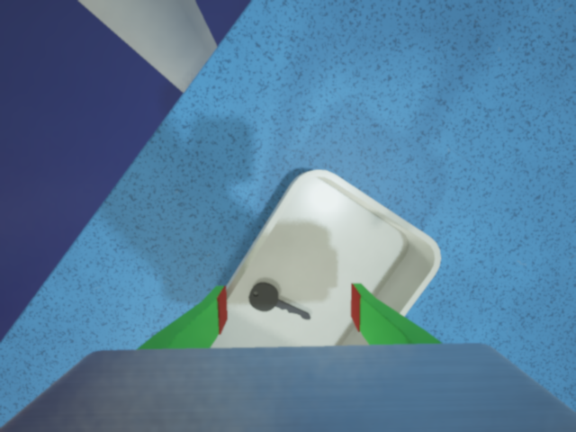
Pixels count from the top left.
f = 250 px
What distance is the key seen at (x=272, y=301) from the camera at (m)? 0.192 meters
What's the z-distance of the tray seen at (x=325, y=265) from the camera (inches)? 7.5 inches
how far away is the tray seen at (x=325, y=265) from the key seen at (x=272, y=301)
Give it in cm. 4.9 centimeters
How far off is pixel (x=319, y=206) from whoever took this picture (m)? 0.185 meters
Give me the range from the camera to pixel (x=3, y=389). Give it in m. 0.203 meters
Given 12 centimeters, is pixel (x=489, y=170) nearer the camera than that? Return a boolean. False
